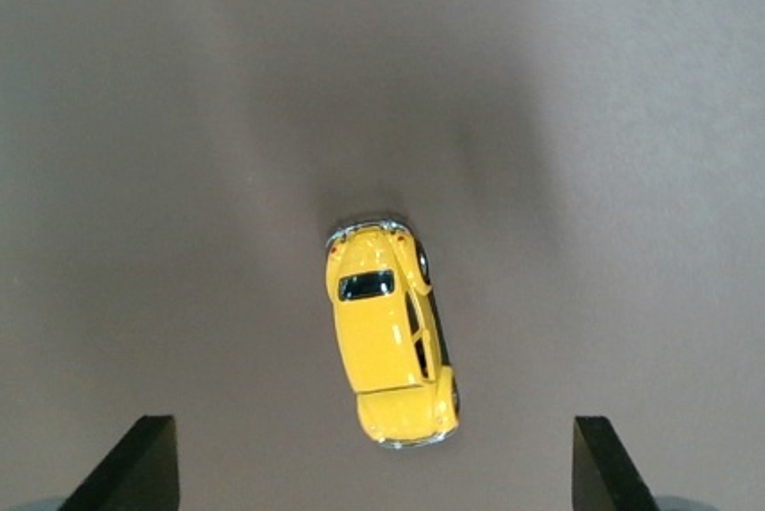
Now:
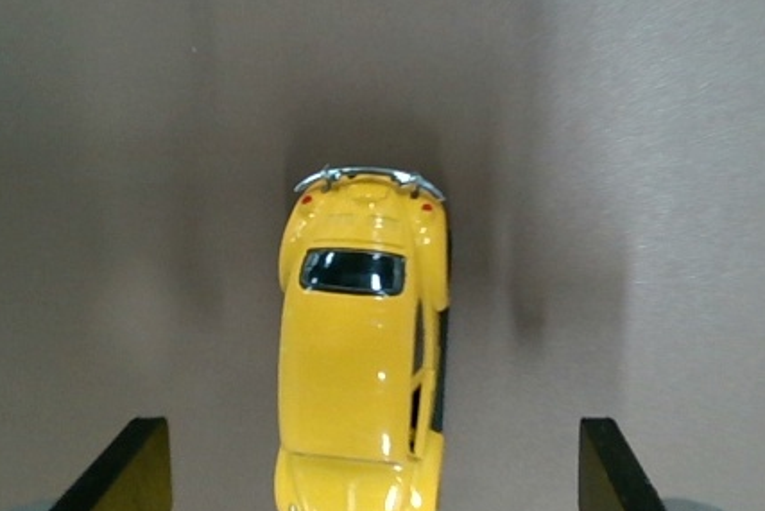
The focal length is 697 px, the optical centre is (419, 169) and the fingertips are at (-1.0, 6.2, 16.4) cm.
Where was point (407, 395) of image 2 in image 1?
[412, 347]
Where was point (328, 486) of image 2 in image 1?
[387, 409]
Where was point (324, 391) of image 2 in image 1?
[368, 356]
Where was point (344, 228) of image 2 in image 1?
[358, 262]
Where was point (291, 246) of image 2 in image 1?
[330, 279]
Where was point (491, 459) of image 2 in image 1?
[485, 375]
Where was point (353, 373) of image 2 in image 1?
[382, 342]
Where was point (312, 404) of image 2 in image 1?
[363, 364]
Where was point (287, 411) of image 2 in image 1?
[351, 371]
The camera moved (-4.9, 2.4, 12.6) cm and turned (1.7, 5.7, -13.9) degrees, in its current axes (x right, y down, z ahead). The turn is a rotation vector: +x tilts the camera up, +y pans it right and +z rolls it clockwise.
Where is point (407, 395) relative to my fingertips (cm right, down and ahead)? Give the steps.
Match in image 1: (412, 347)
Lens distortion: small
Without the rotation = (412, 347) rotated by (-1.7, -5.7, 13.9) degrees = (297, 355)
Shift in x = 297 - 407 = -110 px
Pixels from centre = 297 - 419 = -122 px
Depth = (focal length * move right - pixels from centre * move ahead) / shift = (697 * (-4.9) - (-122) * 12.6) / (-110) = (-3415.3 - (-1537.2)) / (-110) = -1878.1 / (-110) = 17.1 cm
Right of the camera = (x - centre x) * depth / focal length = (407 - 419) * 17.1 / 697 = -0.3 cm
Down from the camera = (y - centre y) * depth / focal length = (395 - 169) * 17.1 / 697 = 5.5 cm
Offset = (right, down, depth) - fingertips = (-0.3, 5.5, 17.1) - (-1.0, 6.2, 16.4) = (0.7, -0.7, 0.7) cm
Between the fingers? maybe
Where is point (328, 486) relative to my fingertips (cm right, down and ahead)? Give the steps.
Match in image 1: (387, 409)
Lens distortion: small
Without the rotation = (387, 409) rotated by (-1.7, -5.7, 13.9) degrees = (256, 412)
Shift in y = 412 - 486 = -74 px
Pixels from centre = 412 - 169 = 243 px
Depth = (focal length * move down - pixels from centre * move ahead) / shift = (697 * 2.4 - 243 * 12.6) / (-74) = (1672.8 - 3061.8) / (-74) = -1389 / (-74) = 18.8 cm
Right of the camera = (x - centre x) * depth / focal length = (328 - 419) * 18.8 / 697 = -2.5 cm
Down from the camera = (y - centre y) * depth / focal length = (486 - 169) * 18.8 / 697 = 8.6 cm
Offset = (right, down, depth) - fingertips = (-2.5, 8.6, 18.8) - (-1.0, 6.2, 16.4) = (-1.5, 2.4, 2.4) cm
Between the fingers? no
